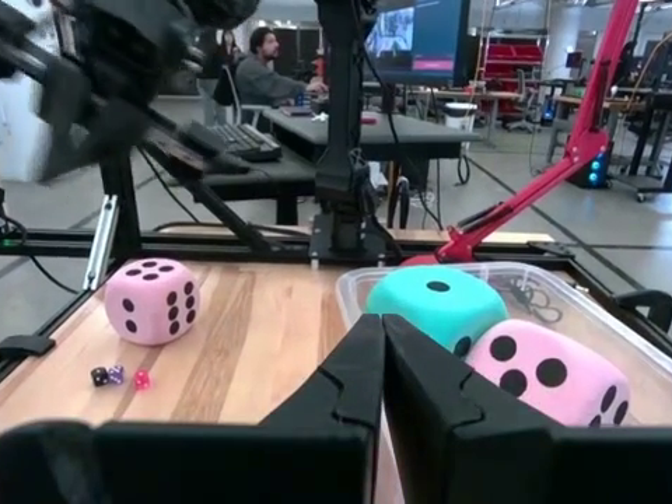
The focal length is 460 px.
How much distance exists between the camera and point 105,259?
68.3 cm

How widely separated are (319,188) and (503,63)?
17.339ft

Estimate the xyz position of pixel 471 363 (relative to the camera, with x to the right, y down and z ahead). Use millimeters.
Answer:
(87, 72, 293)

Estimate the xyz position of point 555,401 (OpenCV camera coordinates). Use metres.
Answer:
(0.122, 0.083, 0.251)

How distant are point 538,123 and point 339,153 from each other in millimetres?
5441

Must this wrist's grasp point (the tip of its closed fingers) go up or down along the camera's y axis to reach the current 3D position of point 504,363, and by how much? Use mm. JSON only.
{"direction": "down", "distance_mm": 50}

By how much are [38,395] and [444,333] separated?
0.401 meters

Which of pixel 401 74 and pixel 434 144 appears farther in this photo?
pixel 434 144

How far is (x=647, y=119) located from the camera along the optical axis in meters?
3.888

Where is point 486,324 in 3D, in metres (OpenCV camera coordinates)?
(0.101, 0.048, 0.305)

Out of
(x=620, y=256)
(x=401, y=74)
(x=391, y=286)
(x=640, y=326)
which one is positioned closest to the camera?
(x=391, y=286)

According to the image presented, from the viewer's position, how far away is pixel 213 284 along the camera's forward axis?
2.208 ft

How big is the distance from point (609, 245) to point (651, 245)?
0.308 metres

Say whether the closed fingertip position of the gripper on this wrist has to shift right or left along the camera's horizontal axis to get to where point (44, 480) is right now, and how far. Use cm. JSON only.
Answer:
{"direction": "left", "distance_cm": 3.5}

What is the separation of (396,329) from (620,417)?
25.3cm

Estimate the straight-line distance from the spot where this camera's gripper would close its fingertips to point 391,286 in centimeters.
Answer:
22.3

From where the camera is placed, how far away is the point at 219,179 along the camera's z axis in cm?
97.5

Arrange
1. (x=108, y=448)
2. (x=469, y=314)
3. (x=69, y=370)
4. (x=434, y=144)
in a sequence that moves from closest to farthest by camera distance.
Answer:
(x=108, y=448) < (x=469, y=314) < (x=69, y=370) < (x=434, y=144)

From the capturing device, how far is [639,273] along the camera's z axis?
2.756m

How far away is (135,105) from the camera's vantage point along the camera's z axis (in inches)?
12.96

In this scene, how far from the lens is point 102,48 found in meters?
0.319

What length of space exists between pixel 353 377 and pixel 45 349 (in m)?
0.550

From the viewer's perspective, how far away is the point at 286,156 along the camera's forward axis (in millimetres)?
1179

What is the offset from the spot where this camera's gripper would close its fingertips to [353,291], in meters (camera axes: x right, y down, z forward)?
(0.003, 0.013, 0.251)

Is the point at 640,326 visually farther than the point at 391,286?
Yes

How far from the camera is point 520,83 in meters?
5.136
